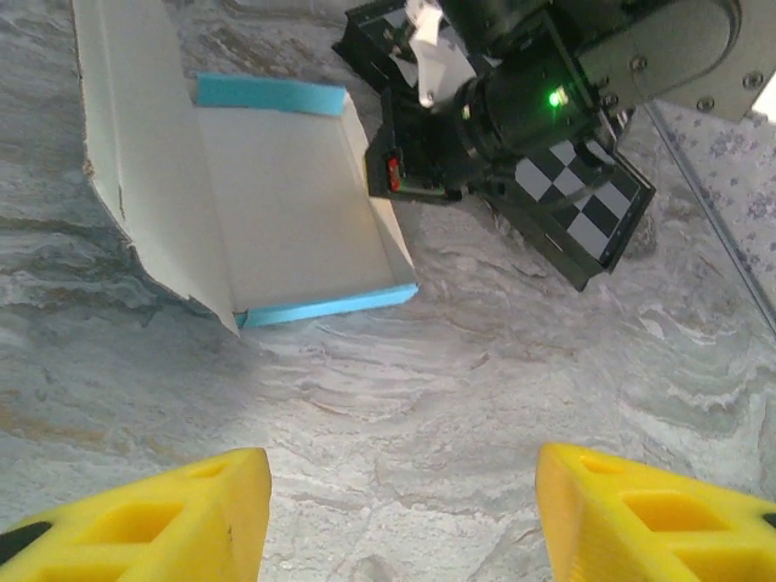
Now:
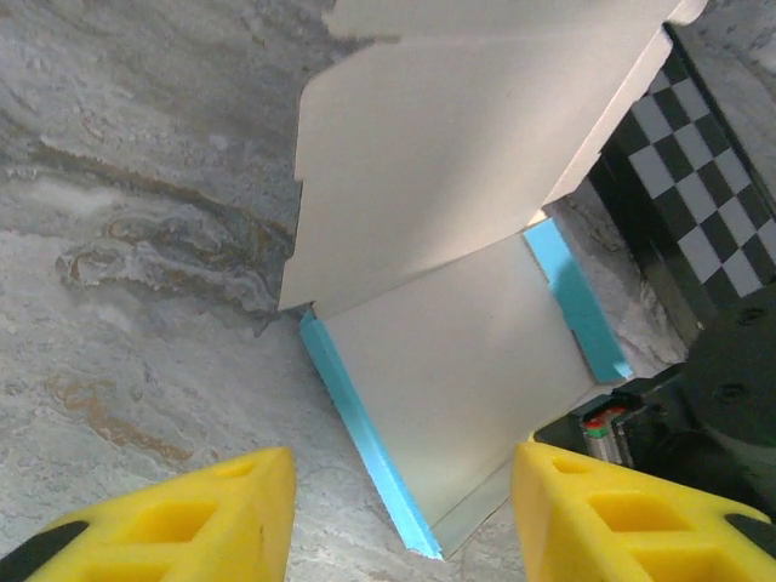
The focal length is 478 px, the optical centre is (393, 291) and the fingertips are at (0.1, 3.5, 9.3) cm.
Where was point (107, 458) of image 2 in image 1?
[24, 453]
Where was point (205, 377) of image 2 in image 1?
[103, 369]
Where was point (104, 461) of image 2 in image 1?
[23, 456]
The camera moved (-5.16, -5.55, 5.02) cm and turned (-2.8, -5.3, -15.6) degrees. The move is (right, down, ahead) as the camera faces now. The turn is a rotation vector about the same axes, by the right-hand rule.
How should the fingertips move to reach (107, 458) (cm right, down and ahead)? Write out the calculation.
Match in image 1: (24, 453)
Lens distortion: small
With the camera's turn undone = (24, 453) rotated by (2.8, 5.3, 15.6) degrees = (69, 327)
Shift in y = 327 − 458 = -131 px
Pixels from centre = 327 − 291 = 36 px
Depth = (focal length × move down − pixels from centre × move ahead) / shift = (478 × (-5.55) − 36 × 5.02) / (-131) = (-2652.9 − 180.72) / (-131) = -2833.62 / (-131) = 21.6 cm
Right of the camera ≈ -13.2 cm
Down from the camera ≈ 7.7 cm
From the fingertips = (right, down, depth) − fingertips = (-13.2, 7.7, 21.6) − (0.1, 3.5, 9.3) = (-13.3, 4.2, 12.3) cm
Between the fingers? no
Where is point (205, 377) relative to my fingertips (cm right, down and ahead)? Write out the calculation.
Match in image 1: (103, 369)
Lens distortion: small
With the camera's turn undone = (103, 369) rotated by (2.8, 5.3, 15.6) degrees = (154, 272)
Shift in y = 272 − 377 = -105 px
Pixels from centre = 272 − 291 = -19 px
Depth = (focal length × move down − pixels from centre × move ahead) / shift = (478 × (-5.55) − (-19) × 5.02) / (-105) = (-2652.9 − (-95.38)) / (-105) = -2557.52 / (-105) = 24.4 cm
Right of the camera = (x − centre x) × depth / focal length = (205 − 393) × 24.4 / 478 = -9.6 cm
Down from the camera = (y − centre y) × depth / focal length = (377 − 291) × 24.4 / 478 = 4.4 cm
From the fingertips = (right, down, depth) − fingertips = (-9.6, 4.4, 24.4) − (0.1, 3.5, 9.3) = (-9.7, 0.9, 15.1) cm
Between the fingers? no
